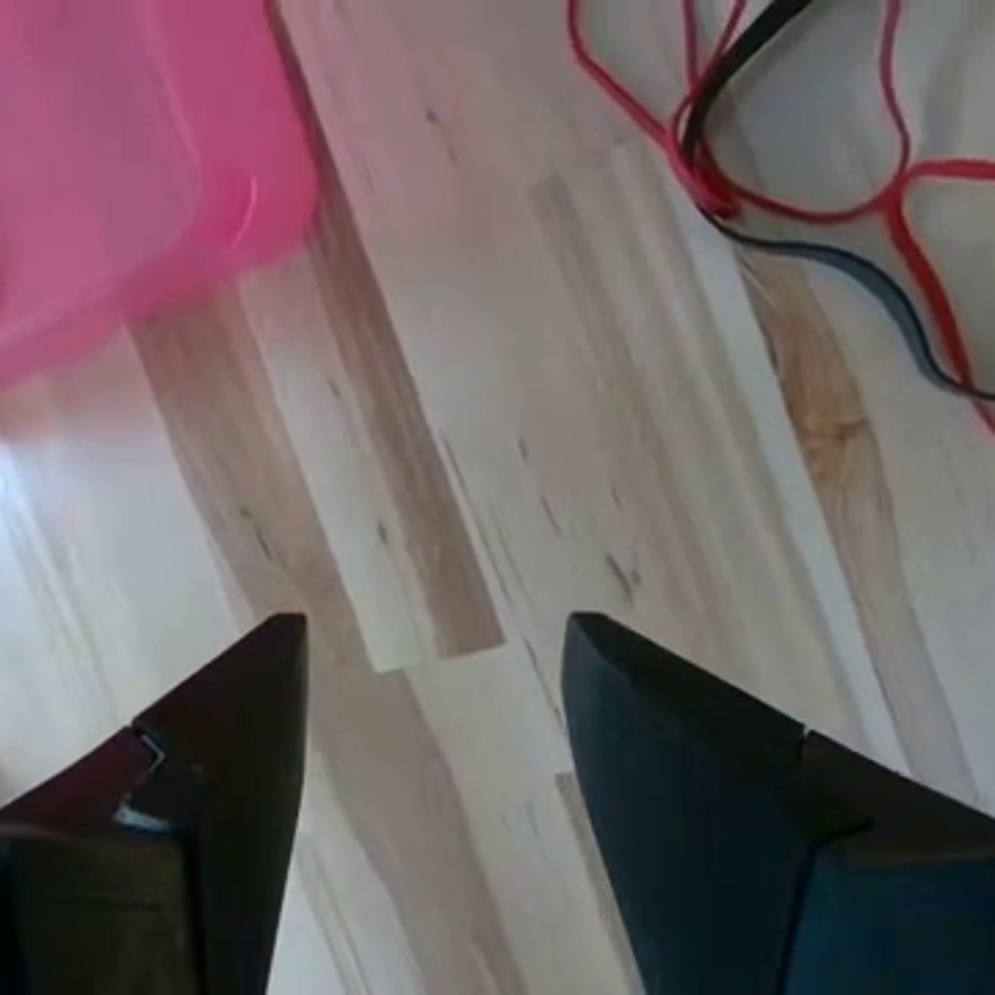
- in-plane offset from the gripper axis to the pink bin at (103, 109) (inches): left 3.7, then up 3.0
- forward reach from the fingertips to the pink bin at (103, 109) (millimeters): 206
